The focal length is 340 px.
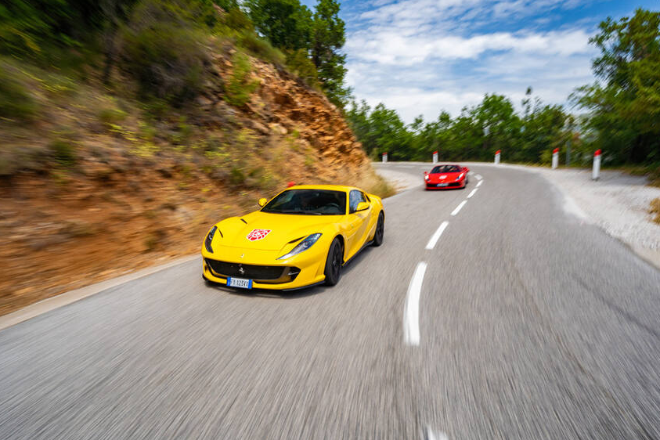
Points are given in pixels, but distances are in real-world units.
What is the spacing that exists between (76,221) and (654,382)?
6.68 m

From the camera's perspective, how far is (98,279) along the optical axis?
4818 mm

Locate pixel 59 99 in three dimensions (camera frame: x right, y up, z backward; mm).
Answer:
(-4942, 2201, -6353)

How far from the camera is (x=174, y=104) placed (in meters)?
9.67

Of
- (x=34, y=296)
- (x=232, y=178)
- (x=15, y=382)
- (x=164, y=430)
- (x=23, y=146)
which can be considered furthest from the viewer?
(x=232, y=178)

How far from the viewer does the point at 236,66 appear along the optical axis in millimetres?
12258

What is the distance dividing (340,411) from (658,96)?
1666 centimetres

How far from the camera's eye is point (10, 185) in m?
4.74

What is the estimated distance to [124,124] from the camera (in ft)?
24.1

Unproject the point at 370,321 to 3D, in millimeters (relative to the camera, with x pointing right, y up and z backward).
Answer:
(400, -994, -3380)

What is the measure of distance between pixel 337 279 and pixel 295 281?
30.0 inches

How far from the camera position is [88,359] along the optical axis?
2790 millimetres

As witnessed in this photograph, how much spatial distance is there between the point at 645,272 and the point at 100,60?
1148 centimetres

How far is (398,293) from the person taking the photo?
4057 mm

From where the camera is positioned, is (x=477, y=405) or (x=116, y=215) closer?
(x=477, y=405)

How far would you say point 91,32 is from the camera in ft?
27.9

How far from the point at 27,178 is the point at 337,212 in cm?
444

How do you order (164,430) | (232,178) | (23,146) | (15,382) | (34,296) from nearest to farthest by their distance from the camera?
1. (164,430)
2. (15,382)
3. (34,296)
4. (23,146)
5. (232,178)

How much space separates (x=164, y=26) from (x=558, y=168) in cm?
2430

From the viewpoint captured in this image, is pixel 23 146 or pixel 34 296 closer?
pixel 34 296

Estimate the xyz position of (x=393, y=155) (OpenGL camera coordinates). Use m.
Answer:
(9.12, 9.28, -49.37)

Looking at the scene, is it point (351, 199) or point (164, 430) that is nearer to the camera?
point (164, 430)

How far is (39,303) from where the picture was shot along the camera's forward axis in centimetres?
399
